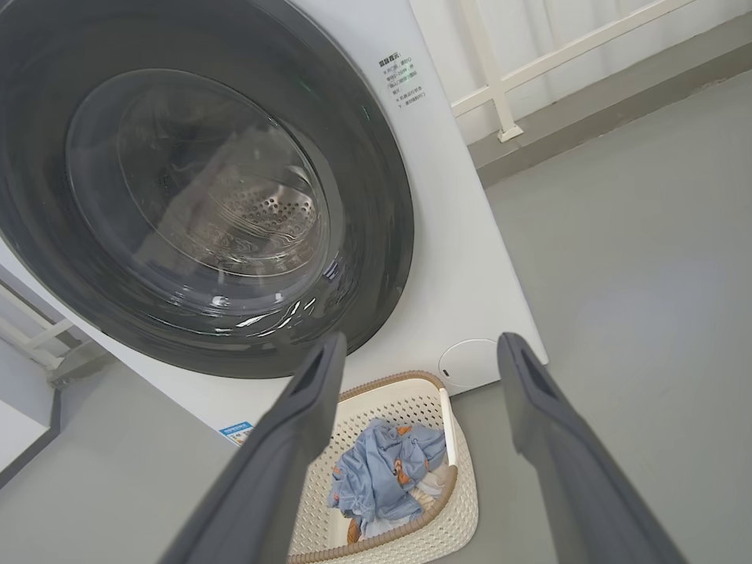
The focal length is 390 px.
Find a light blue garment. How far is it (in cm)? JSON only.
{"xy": [368, 494], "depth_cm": 46.0}
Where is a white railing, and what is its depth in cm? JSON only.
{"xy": [500, 83], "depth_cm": 113.4}
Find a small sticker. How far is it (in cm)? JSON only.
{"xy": [396, 65], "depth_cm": 35.1}
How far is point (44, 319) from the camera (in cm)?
155.6
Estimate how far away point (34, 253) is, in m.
0.43
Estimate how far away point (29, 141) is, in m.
0.37
